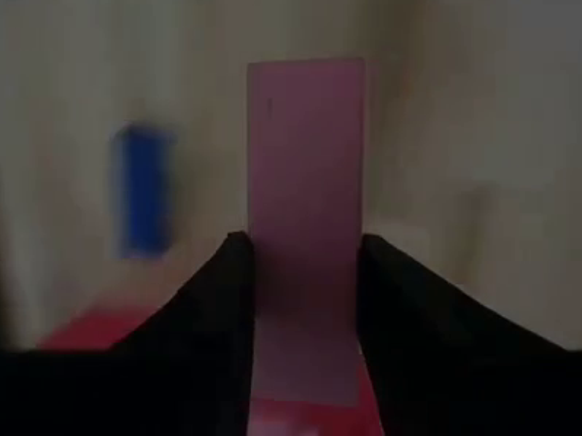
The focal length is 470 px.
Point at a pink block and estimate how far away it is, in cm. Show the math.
Position in the image: (307, 94)
Edge pixels: (307, 61), (307, 401)
Size in the image = 401 - 61 = 340 px
True size ≈ 7.2 cm
Distance = focal length × true size / size in the image = 470 × 7.2 / 340 = 10.0 cm
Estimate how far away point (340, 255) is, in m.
0.10
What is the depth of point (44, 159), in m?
0.29
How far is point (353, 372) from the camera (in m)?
0.10
